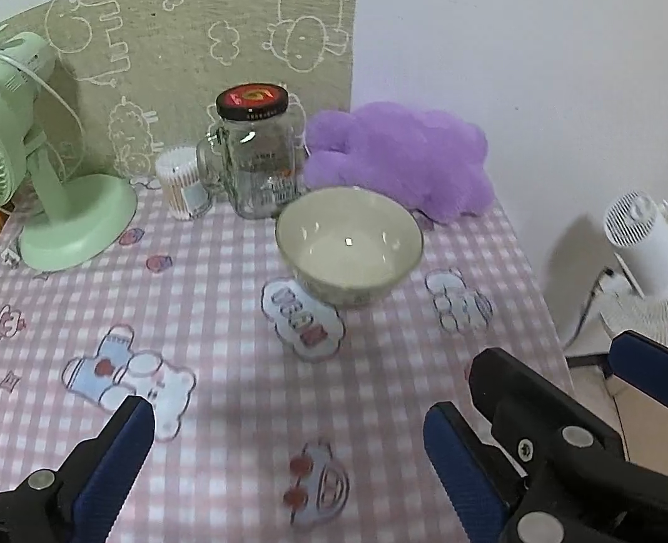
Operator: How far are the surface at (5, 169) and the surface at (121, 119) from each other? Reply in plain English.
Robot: That's roughly 21.8cm.
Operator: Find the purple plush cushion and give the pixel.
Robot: (402, 157)
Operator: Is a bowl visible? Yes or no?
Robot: yes
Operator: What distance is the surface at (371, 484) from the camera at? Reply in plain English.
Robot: Approximately 25.7cm.
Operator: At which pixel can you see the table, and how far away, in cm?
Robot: (221, 485), 24.6cm
